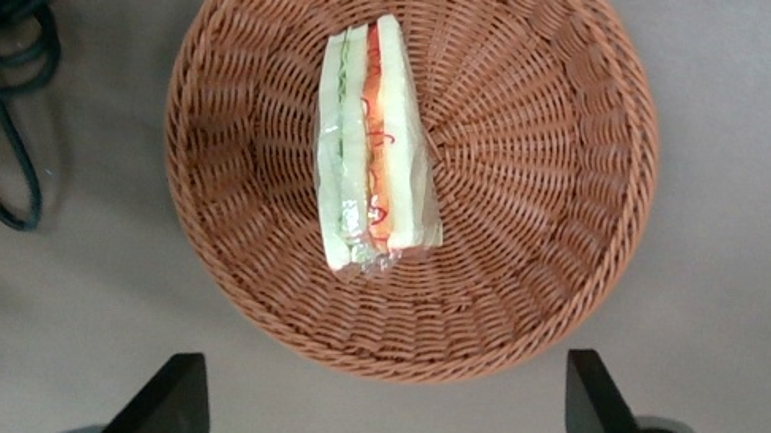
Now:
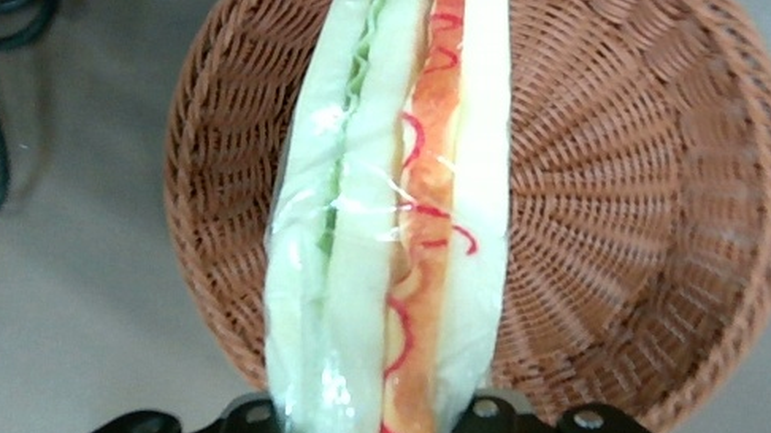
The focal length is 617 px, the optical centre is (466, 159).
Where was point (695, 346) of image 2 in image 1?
[601, 242]
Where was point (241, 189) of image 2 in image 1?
[230, 176]
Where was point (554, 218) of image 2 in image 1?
[479, 160]
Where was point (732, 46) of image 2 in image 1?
[582, 5]
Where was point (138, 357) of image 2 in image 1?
[168, 332]
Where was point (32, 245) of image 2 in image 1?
[67, 252]
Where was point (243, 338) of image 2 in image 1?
[249, 293]
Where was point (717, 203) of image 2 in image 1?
[602, 129]
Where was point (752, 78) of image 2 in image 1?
[602, 27]
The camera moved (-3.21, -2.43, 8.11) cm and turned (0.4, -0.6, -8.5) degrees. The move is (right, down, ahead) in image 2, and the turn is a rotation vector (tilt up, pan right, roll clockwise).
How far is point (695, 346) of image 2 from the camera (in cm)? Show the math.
Same point in image 1: (601, 242)
Lens distortion: small
With the camera's turn undone = (601, 242) rotated by (-0.4, 0.6, 8.5) degrees = (594, 266)
Disparity in x = 594 - 695 = -101 px
Pixels from centre = 594 - 466 = 128 px
Depth = (focal length × move right - pixels from centre × move ahead) / disparity = (617 × (-3.21) - 128 × 8.11) / (-101) = (-1980.57 - 1038.08) / (-101) = -3018.65 / (-101) = 29.9 cm
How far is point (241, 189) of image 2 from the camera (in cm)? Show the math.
Same point in image 1: (230, 176)
Lens distortion: small
With the camera's turn undone = (230, 176) rotated by (-0.4, 0.6, 8.5) degrees = (237, 146)
Disparity in y = 146 - 189 = -43 px
Pixels from centre = 146 - 159 = -13 px
Depth = (focal length × move down - pixels from centre × move ahead) / disparity = (617 × (-2.43) - (-13) × 8.11) / (-43) = (-1499.31 - (-105.43)) / (-43) = -1393.88 / (-43) = 32.4 cm
